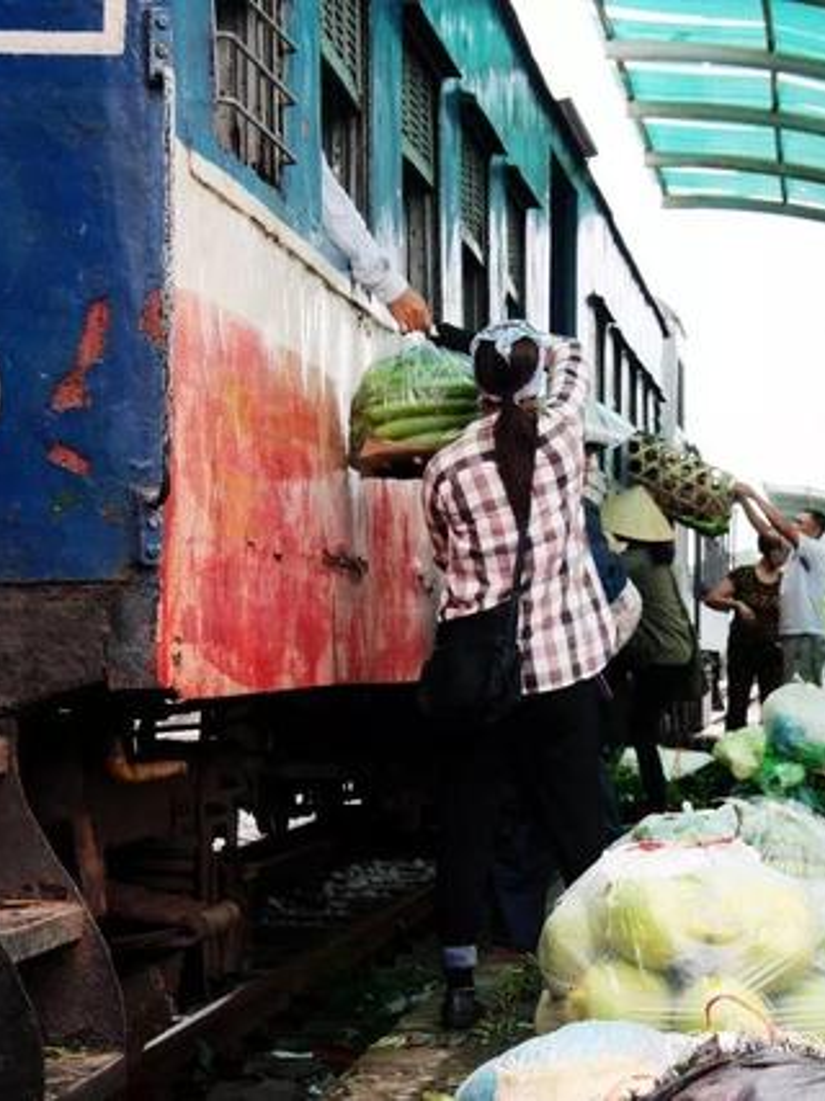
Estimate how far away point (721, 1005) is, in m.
4.406
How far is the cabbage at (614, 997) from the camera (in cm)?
457.4
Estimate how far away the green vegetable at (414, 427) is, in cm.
606.6
